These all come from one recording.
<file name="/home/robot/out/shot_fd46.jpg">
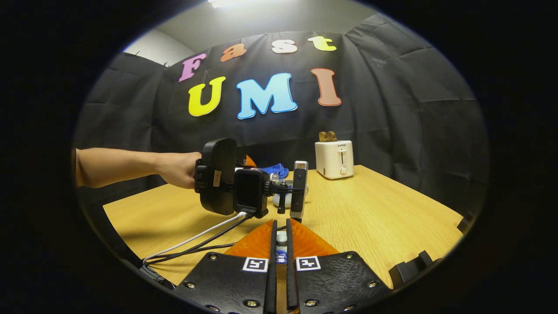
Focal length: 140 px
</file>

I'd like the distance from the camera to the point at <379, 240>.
~0.139 m
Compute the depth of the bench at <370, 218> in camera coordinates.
~0.209 m
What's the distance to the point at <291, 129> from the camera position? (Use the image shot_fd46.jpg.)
~0.740 m
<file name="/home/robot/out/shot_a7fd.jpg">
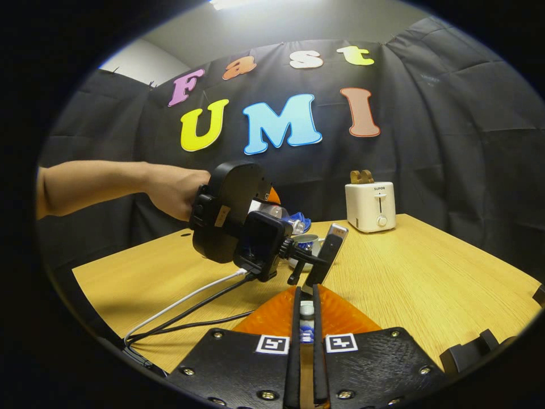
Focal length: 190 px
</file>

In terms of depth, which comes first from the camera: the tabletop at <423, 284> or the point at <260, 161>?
the tabletop at <423, 284>
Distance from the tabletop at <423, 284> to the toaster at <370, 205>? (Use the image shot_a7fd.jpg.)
~0.319 m
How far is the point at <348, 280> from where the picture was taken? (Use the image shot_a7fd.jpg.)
~0.259 m
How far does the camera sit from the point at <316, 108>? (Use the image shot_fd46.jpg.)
~0.724 m
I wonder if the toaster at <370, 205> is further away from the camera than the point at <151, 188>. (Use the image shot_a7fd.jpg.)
yes
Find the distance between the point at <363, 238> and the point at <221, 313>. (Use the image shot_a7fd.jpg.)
~0.408 m
